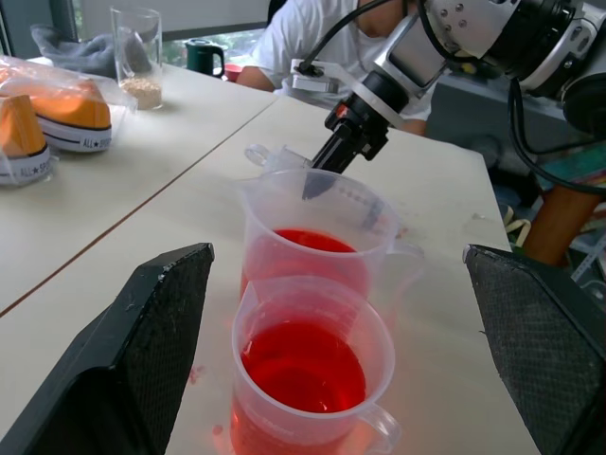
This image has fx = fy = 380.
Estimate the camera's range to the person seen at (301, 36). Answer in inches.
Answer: Roughly 35.5 in.
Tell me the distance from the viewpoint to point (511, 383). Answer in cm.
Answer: Roughly 7.8 cm.
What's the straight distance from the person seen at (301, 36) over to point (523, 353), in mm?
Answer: Roughly 965 mm.
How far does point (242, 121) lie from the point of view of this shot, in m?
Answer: Roughly 0.575 m.
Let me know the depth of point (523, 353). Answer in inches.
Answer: Roughly 2.9 in.
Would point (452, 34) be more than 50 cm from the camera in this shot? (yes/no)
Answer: No.
